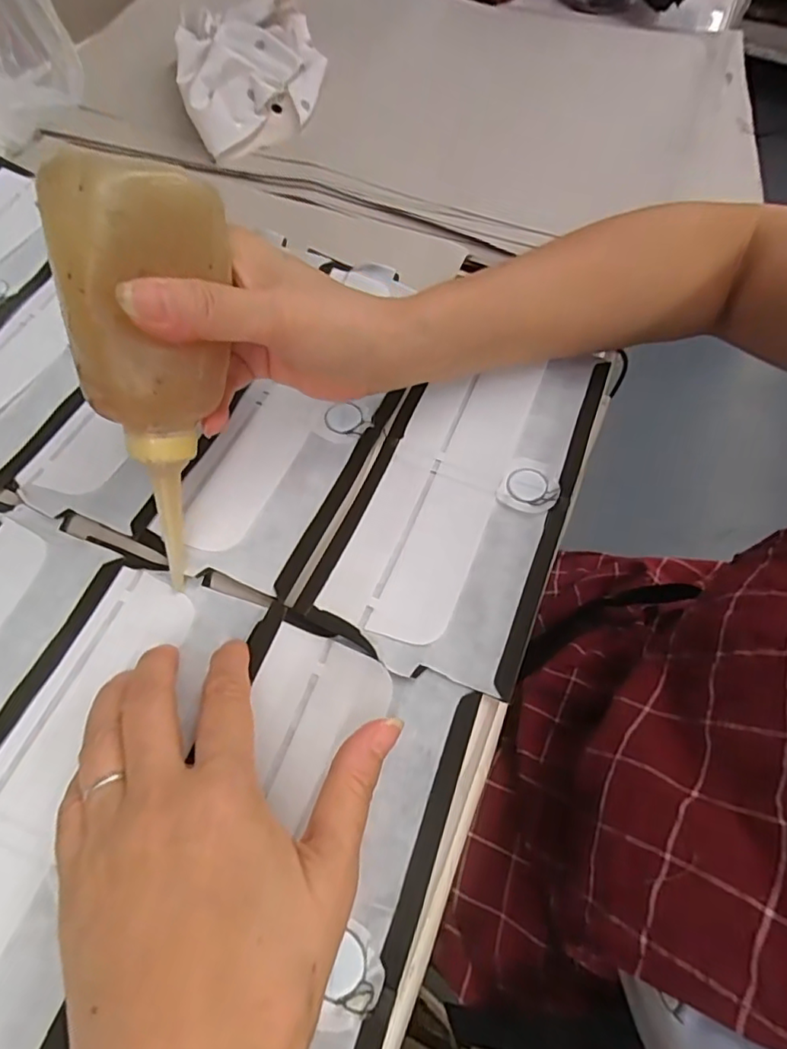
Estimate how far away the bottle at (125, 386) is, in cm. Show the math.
Endpoints: (91, 154), (179, 590)
Actual span ≈ 19.2 cm
Span in the image = √((179 − 91)² + (590 − 154)²) = 445 px
Focal length ≈ 570 px
Distance from the camera = focal length × actual span / span in the image = 570 × 19.2 / 445 = 24.6 cm
